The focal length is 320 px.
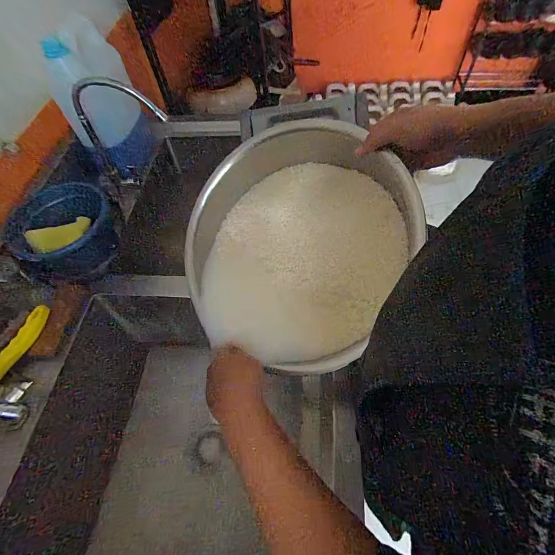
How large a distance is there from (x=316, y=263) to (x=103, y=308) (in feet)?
1.572

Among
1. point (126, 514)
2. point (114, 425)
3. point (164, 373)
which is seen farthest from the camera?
point (164, 373)

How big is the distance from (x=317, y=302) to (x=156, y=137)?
0.698m

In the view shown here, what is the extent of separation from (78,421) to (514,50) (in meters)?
2.356

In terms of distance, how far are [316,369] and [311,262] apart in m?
0.168

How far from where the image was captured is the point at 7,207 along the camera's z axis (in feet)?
2.024

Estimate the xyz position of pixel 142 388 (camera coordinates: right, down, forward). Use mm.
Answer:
(-296, 243, 713)

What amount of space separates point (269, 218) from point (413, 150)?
0.821ft

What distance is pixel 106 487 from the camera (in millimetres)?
590

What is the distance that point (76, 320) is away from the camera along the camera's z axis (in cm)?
66.5

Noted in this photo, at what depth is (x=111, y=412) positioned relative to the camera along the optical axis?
0.664 m

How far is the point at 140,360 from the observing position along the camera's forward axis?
72.7 centimetres

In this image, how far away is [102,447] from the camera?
0.627 m

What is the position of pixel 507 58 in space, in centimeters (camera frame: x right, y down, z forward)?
(118.4, -112.6, 167.2)

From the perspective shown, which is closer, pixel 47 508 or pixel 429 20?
pixel 47 508

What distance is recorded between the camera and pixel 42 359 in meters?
0.620

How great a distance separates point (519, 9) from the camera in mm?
1587

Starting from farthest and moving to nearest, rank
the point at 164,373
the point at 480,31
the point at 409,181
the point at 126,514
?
the point at 480,31, the point at 164,373, the point at 126,514, the point at 409,181

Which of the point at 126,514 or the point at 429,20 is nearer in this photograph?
the point at 126,514

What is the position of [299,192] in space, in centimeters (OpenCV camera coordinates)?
(3.8, -14.7, 56.4)

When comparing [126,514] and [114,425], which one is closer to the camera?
[126,514]

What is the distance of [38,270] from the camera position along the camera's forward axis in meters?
0.617

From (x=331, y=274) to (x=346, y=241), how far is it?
2.28 inches
